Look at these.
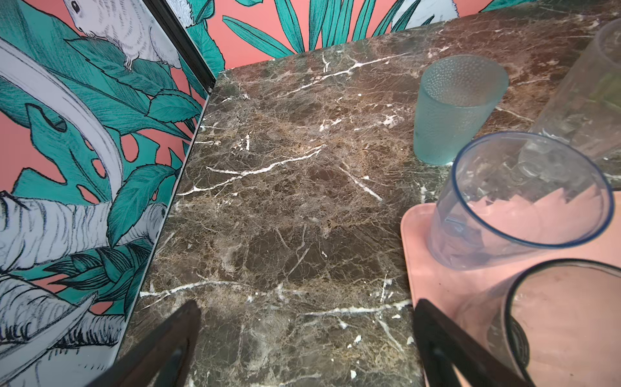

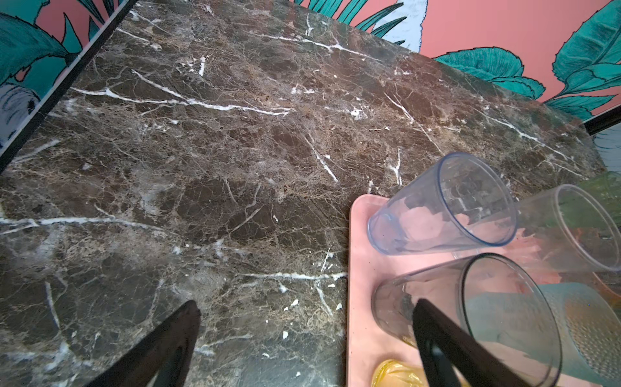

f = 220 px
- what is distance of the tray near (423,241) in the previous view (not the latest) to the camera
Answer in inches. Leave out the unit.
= 10.7
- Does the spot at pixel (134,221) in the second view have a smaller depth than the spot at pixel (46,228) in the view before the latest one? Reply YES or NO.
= YES
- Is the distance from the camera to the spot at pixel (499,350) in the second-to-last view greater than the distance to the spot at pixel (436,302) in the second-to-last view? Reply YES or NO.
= NO
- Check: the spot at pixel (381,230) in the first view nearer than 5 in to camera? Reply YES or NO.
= NO
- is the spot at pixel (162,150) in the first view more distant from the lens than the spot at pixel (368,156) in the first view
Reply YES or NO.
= YES
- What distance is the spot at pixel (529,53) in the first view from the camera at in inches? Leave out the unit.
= 14.4
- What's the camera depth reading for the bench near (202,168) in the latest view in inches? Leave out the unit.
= 11.2
